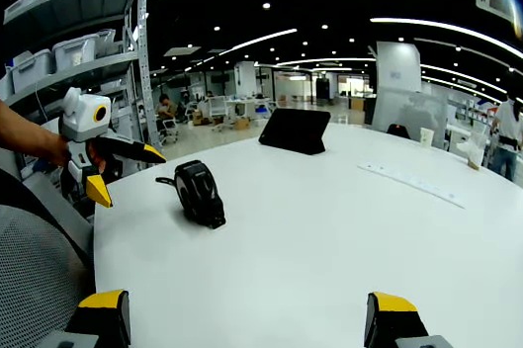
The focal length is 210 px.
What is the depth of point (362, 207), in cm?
32.1
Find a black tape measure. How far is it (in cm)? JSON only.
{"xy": [194, 182], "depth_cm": 29.0}
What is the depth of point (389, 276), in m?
0.189
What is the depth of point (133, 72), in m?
1.119
